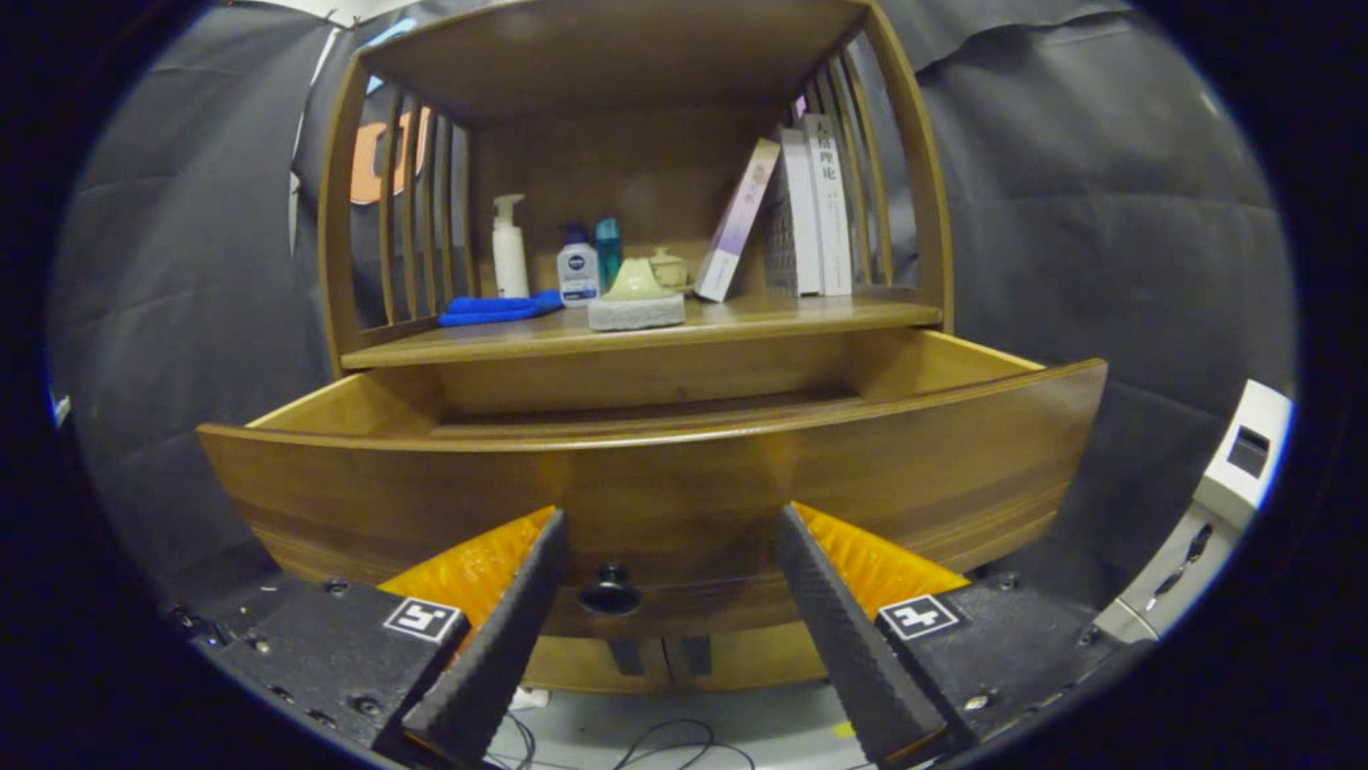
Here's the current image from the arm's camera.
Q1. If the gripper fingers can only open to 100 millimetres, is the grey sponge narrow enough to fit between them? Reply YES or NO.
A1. YES.

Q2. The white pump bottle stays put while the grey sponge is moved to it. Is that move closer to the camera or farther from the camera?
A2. farther

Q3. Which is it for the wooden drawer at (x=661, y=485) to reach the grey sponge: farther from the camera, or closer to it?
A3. farther

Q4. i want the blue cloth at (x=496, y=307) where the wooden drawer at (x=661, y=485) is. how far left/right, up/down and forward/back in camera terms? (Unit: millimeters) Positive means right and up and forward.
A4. [222, -112, -369]

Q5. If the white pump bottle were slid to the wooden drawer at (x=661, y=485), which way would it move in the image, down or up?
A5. down

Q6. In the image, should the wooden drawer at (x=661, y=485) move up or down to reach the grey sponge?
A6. up

